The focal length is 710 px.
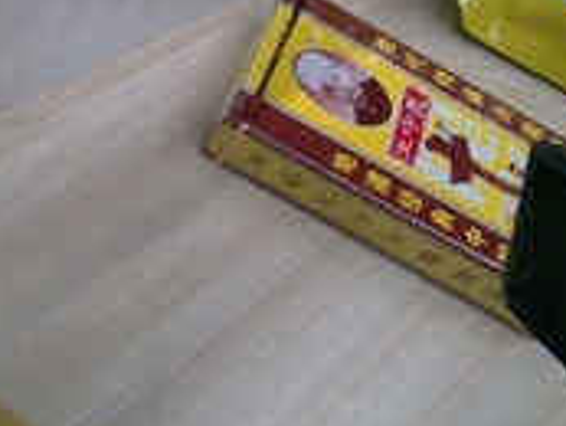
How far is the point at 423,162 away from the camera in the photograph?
215 mm

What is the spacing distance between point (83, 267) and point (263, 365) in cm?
5.5

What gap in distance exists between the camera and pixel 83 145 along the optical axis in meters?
0.196

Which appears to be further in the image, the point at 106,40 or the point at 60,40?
the point at 106,40

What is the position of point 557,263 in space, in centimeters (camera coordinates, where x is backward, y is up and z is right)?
(-9.1, -0.6, 3.2)

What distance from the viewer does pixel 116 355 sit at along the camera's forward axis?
0.587 ft

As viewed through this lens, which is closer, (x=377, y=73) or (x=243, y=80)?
(x=243, y=80)

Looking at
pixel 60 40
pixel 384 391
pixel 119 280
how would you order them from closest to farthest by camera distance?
pixel 60 40, pixel 119 280, pixel 384 391

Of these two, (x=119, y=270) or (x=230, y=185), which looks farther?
(x=230, y=185)

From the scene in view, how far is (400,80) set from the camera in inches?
8.84

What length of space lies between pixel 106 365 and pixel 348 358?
2.73 inches

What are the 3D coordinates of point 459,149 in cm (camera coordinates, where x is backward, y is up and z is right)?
(-22.3, 1.9, 5.1)

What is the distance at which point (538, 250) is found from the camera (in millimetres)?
94

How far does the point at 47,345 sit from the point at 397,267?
0.356ft

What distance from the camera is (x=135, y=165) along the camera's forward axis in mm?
201

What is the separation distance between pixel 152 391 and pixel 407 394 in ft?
0.245

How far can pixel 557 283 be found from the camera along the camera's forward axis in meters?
0.092

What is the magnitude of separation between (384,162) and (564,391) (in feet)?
0.302

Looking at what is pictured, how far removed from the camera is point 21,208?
18.1 cm

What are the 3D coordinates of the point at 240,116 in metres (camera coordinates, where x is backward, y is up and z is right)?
(-0.195, 0.026, -0.012)

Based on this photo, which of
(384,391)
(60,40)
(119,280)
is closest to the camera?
(60,40)

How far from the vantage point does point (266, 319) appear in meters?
0.201

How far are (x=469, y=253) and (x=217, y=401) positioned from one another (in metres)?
0.081
